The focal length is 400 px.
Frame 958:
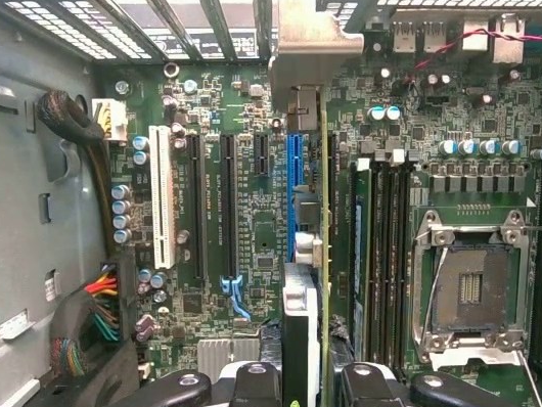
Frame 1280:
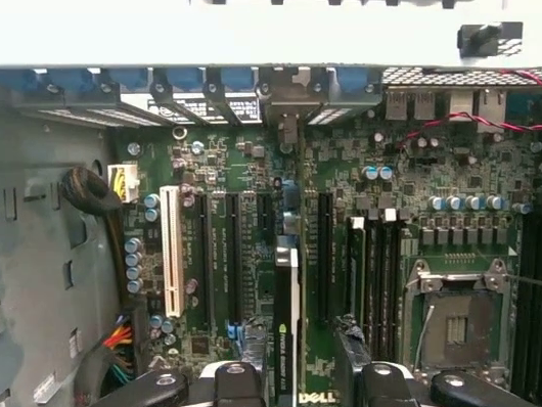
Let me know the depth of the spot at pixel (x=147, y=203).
About 26.4 centimetres
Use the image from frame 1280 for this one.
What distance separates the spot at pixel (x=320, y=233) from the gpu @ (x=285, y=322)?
About 8.0 centimetres
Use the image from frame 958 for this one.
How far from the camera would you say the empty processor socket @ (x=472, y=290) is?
About 25.9 centimetres
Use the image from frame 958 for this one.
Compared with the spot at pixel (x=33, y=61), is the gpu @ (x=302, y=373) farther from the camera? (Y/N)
N
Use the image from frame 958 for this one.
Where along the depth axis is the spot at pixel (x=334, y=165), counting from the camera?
About 25.1 centimetres
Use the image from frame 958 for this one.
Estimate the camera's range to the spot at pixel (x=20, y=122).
About 18.0 centimetres
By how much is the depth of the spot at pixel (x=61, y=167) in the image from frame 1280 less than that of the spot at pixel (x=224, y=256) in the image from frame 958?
4.6 centimetres
